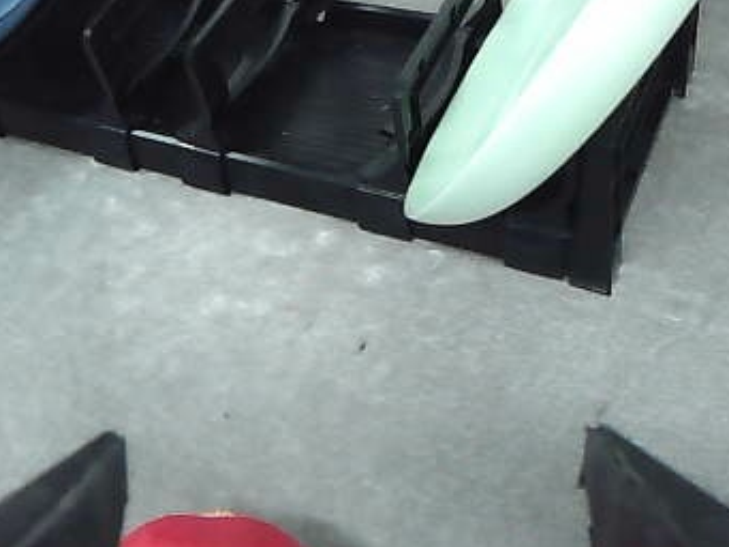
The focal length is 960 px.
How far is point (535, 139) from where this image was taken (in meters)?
0.260

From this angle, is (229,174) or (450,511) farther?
(229,174)

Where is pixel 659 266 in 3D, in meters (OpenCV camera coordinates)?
(0.108, -0.003, 0.355)

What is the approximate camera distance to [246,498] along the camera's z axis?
1.091ft

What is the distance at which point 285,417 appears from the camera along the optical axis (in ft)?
1.140

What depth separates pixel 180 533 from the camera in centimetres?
25.8

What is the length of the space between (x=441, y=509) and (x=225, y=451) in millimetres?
80

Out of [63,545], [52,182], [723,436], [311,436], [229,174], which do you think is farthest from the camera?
[52,182]

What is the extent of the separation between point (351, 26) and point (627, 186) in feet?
0.548

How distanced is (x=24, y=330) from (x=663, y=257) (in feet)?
0.827

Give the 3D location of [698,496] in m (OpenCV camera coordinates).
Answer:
(0.036, 0.024, 0.106)

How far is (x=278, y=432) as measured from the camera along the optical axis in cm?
34.5

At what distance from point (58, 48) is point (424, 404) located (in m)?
0.271

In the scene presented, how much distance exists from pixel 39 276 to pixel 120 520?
30.6cm

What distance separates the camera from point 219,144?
0.402 meters

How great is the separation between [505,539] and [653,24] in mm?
163

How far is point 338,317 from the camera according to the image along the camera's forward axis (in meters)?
0.369

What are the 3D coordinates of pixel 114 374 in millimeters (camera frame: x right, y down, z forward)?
(-96, 39, 372)

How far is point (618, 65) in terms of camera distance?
0.800ft

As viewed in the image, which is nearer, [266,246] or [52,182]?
[266,246]

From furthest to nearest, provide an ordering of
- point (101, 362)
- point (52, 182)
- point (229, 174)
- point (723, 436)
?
point (52, 182)
point (229, 174)
point (101, 362)
point (723, 436)

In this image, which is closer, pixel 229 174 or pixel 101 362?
pixel 101 362

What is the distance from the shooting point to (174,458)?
34.6cm
